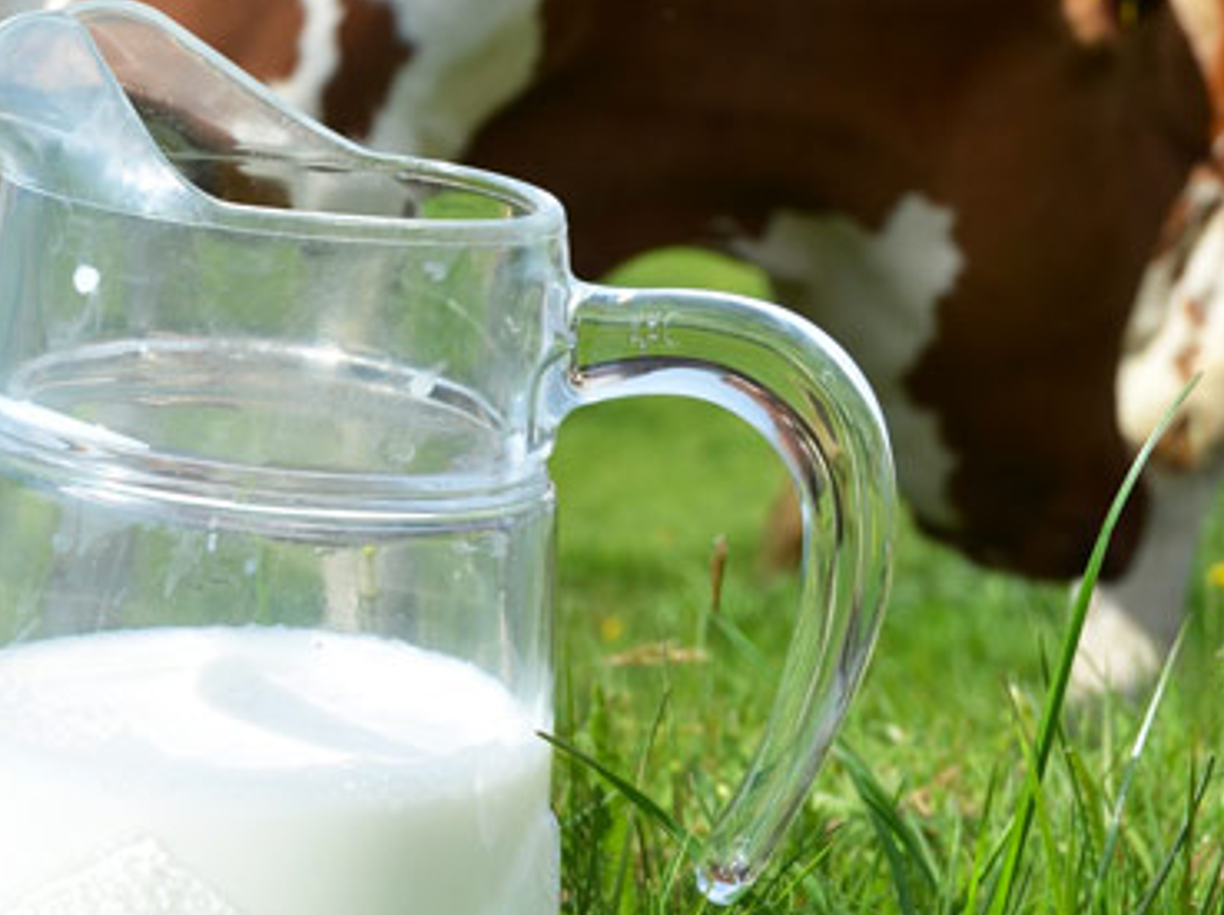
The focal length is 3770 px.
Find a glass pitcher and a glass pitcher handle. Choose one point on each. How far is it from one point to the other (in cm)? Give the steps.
Glass pitcher: at (276, 588), depth ~ 70.4 cm
Glass pitcher handle: at (827, 492), depth ~ 70.9 cm
Difference across the image ~ 10.5 cm
Depth difference = 70.9 - 70.4 = 0.5 cm
Straight-line distance = sqrt(difference across the image**2 + depth difference**2) = sqrt(10.5**2 + 0.5**2) = 10.5 cm
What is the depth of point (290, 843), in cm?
67.5
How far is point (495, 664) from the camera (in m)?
0.714
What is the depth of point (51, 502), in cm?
70.8
